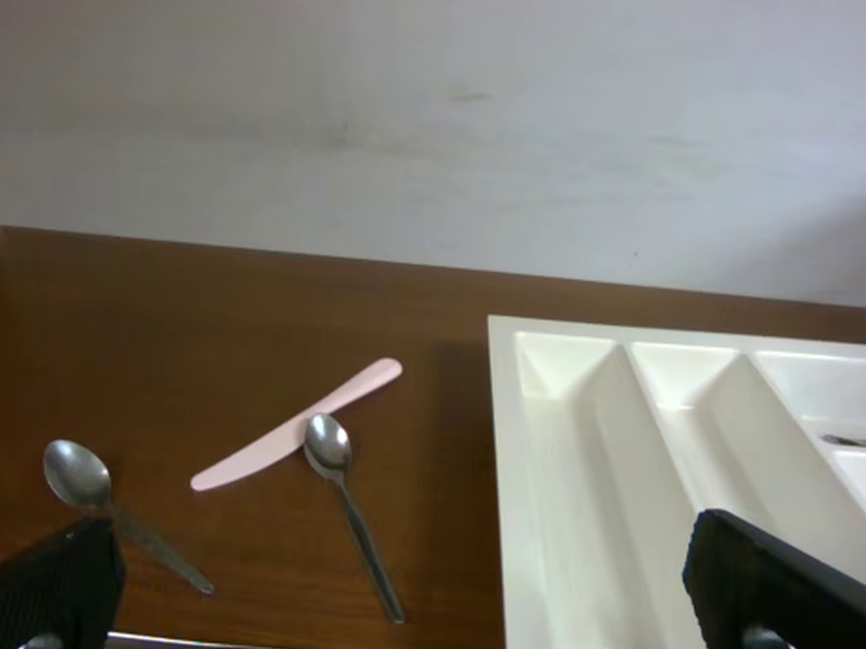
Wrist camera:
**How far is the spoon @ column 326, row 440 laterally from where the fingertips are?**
4.8 cm to the left

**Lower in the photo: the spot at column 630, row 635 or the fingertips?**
the spot at column 630, row 635

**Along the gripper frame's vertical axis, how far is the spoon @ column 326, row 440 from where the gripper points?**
13.7 cm down

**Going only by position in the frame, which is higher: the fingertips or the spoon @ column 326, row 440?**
the spoon @ column 326, row 440

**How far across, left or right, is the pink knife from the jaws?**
8.5 cm to the left

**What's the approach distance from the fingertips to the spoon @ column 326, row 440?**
21.6 cm

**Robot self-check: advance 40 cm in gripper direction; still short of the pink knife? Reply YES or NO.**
NO

